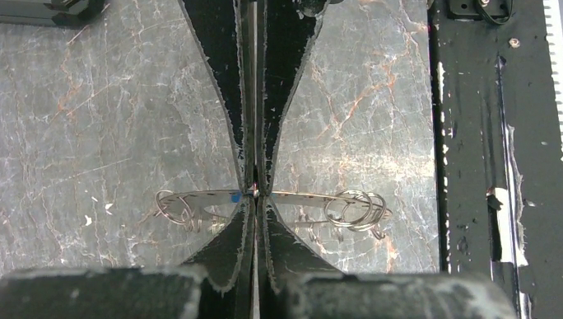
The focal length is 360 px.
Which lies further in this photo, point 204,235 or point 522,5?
point 522,5

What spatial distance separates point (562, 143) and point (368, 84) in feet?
0.646

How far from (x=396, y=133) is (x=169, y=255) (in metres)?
0.260

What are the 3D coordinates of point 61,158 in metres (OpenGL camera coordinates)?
(-0.238, 0.001, -0.369)

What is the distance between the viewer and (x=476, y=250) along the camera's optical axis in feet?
1.133

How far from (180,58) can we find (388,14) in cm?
23.8

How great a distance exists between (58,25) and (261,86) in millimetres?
407

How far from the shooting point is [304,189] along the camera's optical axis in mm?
360

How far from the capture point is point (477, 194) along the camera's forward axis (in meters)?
0.356

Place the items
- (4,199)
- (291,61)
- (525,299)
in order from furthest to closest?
(4,199) → (525,299) → (291,61)

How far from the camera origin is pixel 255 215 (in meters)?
0.118

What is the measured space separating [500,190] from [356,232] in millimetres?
145

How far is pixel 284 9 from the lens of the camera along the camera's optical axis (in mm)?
89

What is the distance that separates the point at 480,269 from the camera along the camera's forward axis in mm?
342

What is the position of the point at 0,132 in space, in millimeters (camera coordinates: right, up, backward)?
(-315, 30, -377)

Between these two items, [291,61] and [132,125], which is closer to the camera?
[291,61]

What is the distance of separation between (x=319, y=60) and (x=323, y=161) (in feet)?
0.369

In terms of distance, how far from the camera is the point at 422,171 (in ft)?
1.190

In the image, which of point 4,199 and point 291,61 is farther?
point 4,199

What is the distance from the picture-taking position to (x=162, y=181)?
0.363 meters

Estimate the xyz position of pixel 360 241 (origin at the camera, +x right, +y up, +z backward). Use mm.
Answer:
(75, -79, -349)

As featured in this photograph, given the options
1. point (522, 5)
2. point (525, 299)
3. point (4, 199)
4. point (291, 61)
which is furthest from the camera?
point (522, 5)

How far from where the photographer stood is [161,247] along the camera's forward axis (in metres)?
0.349
